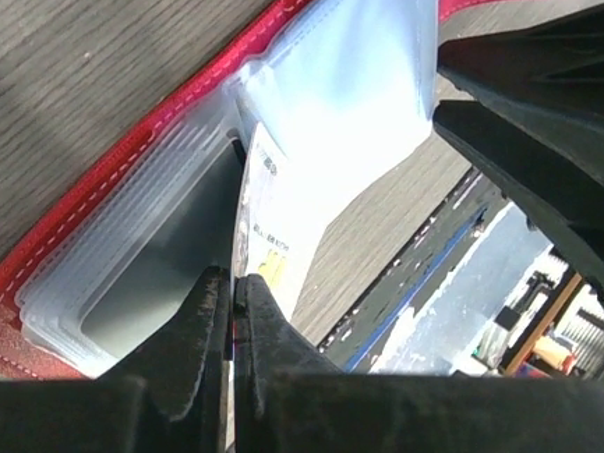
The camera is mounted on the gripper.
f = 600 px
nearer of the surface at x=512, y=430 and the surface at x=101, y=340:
the surface at x=512, y=430
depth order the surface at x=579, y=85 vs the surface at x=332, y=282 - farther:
the surface at x=332, y=282
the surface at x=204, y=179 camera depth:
13 centimetres
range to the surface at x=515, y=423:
3 centimetres
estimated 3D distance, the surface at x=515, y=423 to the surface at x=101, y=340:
11 centimetres
